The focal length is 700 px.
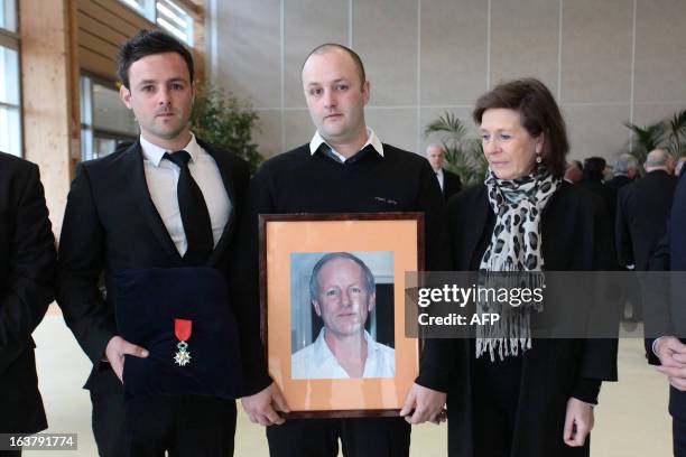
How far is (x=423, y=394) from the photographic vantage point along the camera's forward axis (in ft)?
6.48

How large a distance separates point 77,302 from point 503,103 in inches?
55.2

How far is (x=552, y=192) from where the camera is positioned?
208cm

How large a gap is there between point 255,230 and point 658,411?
12.0 ft

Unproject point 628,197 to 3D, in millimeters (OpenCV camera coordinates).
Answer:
(2674, -289, 6523)

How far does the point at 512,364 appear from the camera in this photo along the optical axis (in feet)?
6.80

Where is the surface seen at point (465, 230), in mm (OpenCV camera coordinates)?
(380, 5, 2154)

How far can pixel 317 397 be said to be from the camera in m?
2.01

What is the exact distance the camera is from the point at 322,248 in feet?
6.54

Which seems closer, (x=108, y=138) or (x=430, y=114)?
(x=108, y=138)

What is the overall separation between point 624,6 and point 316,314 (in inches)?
481

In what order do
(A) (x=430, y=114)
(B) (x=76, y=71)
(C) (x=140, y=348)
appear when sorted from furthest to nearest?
(A) (x=430, y=114), (B) (x=76, y=71), (C) (x=140, y=348)

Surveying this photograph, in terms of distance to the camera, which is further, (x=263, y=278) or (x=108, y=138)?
(x=108, y=138)

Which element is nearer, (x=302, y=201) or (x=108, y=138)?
(x=302, y=201)

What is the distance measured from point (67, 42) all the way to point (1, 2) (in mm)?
785

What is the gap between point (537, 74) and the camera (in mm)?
12594

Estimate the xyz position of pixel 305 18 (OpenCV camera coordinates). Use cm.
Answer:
(-69, -386, 1280)

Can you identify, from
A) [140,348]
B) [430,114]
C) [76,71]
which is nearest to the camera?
[140,348]

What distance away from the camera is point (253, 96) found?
13.0 m

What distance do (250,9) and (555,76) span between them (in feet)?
18.7

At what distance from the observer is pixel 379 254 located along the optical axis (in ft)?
6.56

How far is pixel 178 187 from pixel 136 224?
0.17 m

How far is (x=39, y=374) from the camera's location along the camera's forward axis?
541 cm
